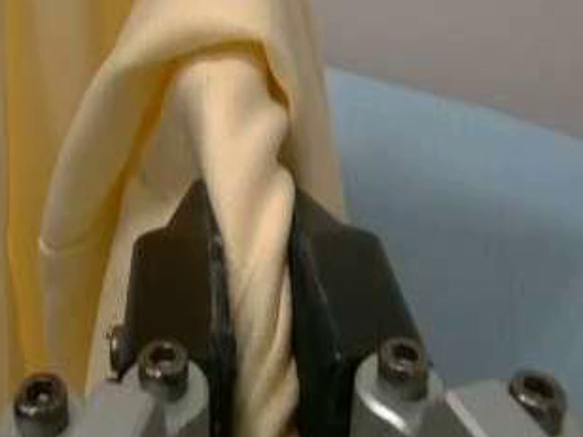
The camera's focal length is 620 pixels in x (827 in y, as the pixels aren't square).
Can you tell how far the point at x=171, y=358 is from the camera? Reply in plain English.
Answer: About 8.9 cm from the camera.
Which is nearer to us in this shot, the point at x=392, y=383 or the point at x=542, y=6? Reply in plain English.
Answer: I'd say the point at x=392, y=383.
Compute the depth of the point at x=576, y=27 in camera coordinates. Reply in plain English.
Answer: It's roughly 61.4 cm from the lens.
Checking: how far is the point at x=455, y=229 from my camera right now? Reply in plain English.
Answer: Somewhere near 58.3 cm.
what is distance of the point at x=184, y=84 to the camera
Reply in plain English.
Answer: Looks like 13.3 cm.
